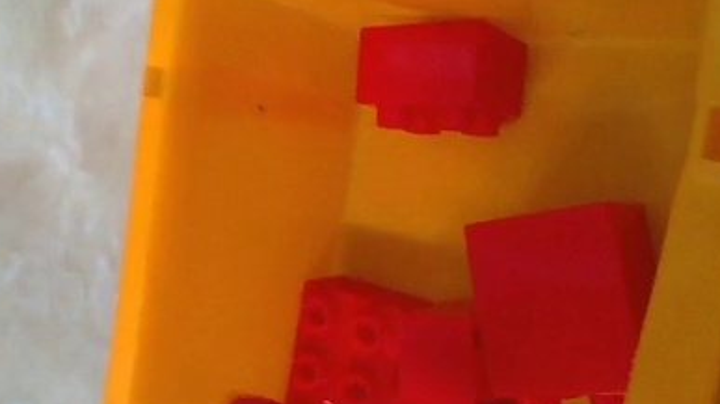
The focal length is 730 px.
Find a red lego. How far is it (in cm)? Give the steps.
Position in the image: (430, 77)
Edge pixels: (358, 73), (524, 78)
Size in the image = sqrt((524 - 358)**2 + (78 - 73)**2) = 166 px
Physical size ~ 4.1 cm
Distance from the camera = focal length * physical size / size in the image = 730 * 4.1 / 166 = 18.0 cm
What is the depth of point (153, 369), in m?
0.172
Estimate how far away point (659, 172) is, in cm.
16.8
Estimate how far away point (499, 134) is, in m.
0.192
